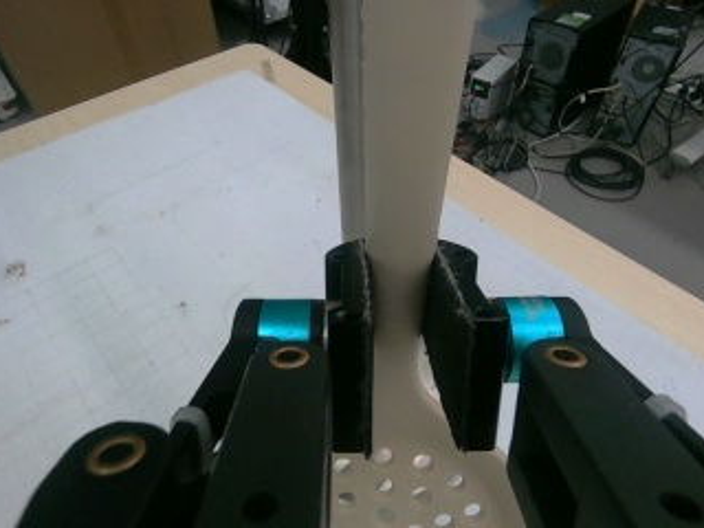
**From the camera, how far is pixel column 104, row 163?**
19.3 in

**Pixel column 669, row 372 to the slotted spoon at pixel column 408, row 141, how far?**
13.0 in

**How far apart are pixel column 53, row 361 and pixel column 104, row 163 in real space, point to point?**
9.3 in

